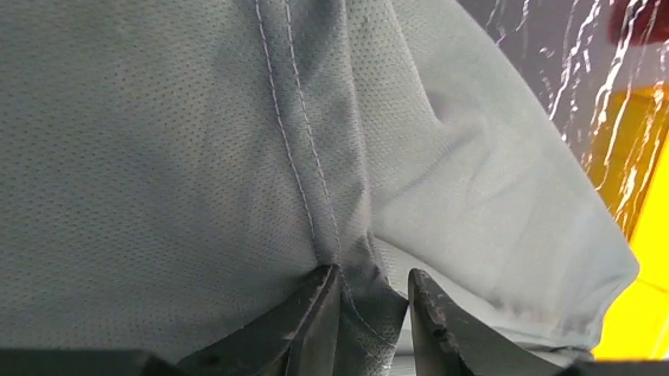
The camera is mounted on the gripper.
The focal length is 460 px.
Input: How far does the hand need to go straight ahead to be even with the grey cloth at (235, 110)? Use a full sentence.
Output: Measured along the approach axis, the fingertips are short of the grey cloth at (235, 110) by 1.1 centimetres.
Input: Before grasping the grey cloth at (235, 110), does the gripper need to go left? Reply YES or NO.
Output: YES
